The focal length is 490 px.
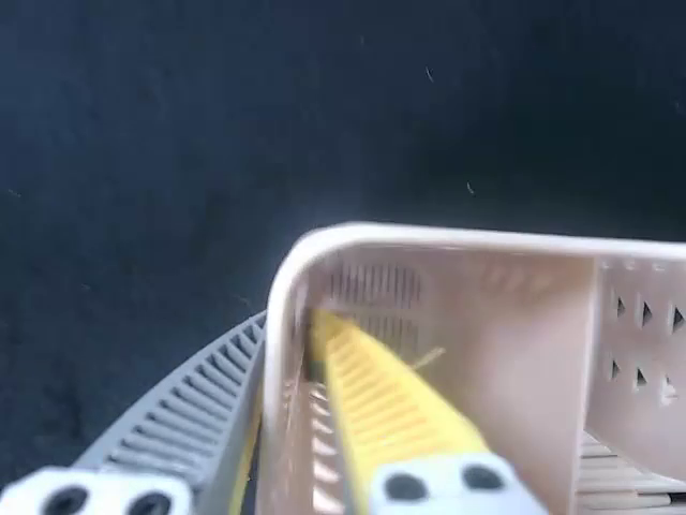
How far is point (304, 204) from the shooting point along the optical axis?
0.871 feet

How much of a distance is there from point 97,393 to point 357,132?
0.199 meters

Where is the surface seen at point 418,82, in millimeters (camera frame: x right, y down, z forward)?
(49, -93, 269)

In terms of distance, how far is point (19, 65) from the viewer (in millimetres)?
277

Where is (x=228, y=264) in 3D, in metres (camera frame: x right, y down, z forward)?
(-0.055, 0.007, 0.265)

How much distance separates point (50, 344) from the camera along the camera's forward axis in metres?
0.265

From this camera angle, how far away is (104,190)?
271 millimetres

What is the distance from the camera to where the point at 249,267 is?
265mm

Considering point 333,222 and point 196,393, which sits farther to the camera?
point 333,222

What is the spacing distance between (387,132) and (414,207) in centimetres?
4.4

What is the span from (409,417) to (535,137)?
0.216m

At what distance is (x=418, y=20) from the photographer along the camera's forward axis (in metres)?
0.272

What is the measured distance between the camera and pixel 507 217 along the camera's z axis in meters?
0.262

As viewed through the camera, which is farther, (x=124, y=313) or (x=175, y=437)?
(x=124, y=313)

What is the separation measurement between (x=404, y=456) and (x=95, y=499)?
4.8cm

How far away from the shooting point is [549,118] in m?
0.264

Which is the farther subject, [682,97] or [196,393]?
[682,97]

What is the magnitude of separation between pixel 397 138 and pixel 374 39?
5.8 centimetres

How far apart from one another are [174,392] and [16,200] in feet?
0.764

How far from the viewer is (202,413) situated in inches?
3.58

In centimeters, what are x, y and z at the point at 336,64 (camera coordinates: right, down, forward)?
(0.3, -10.3, 27.1)
